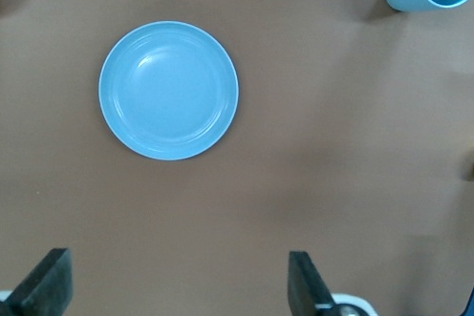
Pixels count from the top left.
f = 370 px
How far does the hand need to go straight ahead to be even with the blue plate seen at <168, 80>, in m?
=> Approximately 0.393 m.
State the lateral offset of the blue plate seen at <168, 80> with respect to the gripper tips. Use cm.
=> 4.3 cm to the left.
